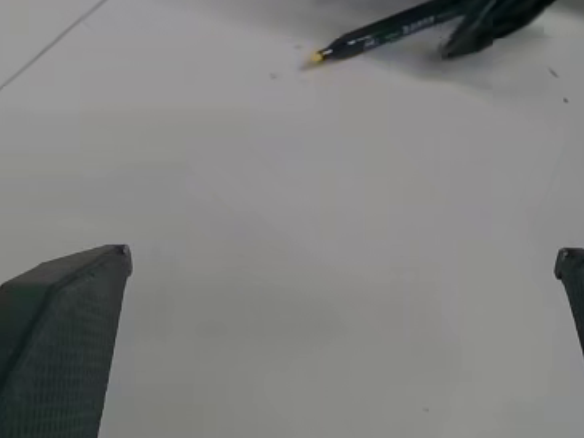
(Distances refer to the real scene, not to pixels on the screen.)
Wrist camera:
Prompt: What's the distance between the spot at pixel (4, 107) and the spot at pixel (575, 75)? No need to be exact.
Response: Roughly 24 cm in a straight line.

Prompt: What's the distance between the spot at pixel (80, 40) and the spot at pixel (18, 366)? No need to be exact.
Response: Roughly 25 cm in a straight line.

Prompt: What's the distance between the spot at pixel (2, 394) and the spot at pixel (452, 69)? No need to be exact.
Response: Roughly 24 cm in a straight line.

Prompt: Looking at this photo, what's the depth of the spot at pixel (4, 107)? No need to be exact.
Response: Looks like 25 cm.

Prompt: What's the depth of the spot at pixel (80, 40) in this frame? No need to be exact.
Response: About 29 cm from the camera.

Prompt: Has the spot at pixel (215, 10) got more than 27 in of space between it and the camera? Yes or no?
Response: no

